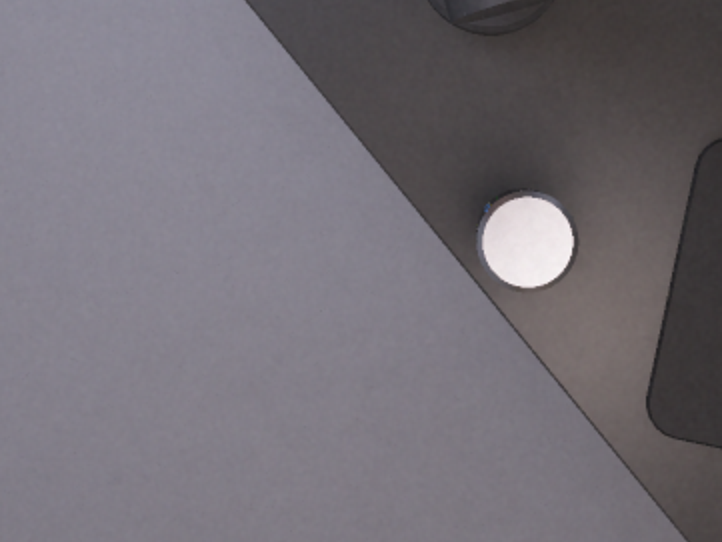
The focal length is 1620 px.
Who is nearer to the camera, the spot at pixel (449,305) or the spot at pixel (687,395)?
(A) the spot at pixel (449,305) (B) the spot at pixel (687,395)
(B)
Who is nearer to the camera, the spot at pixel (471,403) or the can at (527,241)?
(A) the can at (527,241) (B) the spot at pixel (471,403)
(A)
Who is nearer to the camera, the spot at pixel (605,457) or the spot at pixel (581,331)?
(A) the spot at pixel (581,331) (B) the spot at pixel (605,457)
(A)
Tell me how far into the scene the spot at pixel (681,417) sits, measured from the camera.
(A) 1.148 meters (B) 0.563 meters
(A)
